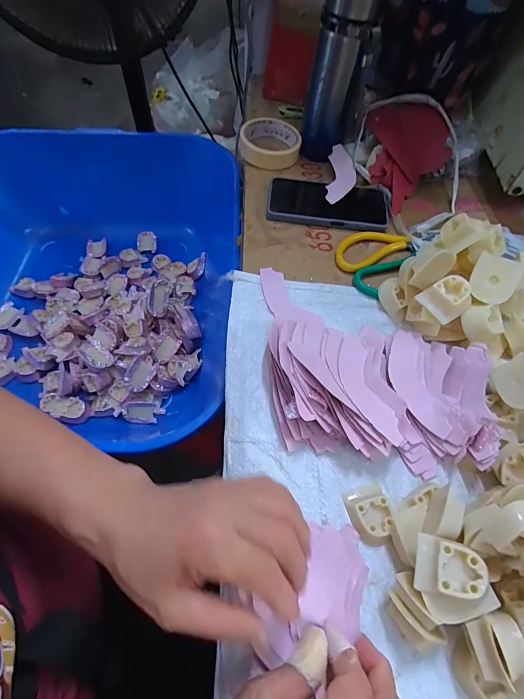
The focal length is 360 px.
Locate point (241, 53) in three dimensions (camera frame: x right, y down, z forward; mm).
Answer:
(-66, -931, 1147)

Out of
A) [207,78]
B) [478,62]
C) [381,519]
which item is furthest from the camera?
[207,78]

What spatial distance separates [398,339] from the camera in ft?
1.292

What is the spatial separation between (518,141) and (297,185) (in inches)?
11.20

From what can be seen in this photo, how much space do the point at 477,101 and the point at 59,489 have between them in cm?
71.4

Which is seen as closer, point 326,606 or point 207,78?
point 326,606

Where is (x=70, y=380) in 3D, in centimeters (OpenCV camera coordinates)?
(-29.9, 4.8, 56.7)

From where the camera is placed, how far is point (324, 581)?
0.276 metres

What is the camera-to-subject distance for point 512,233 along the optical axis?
47.4 centimetres

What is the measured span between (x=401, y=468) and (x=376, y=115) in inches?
18.80

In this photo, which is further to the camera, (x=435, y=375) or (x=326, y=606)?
(x=435, y=375)

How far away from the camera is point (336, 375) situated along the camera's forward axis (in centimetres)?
33.9

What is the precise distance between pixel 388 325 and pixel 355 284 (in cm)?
6.3

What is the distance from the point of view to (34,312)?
2.063ft

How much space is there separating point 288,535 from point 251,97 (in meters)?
0.746

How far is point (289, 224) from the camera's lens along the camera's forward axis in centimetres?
48.1

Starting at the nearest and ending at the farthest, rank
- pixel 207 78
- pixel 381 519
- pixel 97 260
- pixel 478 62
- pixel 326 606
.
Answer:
1. pixel 326 606
2. pixel 381 519
3. pixel 478 62
4. pixel 97 260
5. pixel 207 78

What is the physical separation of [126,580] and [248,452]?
0.483ft

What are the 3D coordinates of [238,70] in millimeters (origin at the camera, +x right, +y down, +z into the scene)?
(-75, -871, 1136)

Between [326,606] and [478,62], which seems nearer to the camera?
[326,606]

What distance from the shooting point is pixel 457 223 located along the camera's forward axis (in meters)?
0.370

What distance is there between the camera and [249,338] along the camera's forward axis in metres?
0.392

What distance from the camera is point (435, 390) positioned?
0.356 m
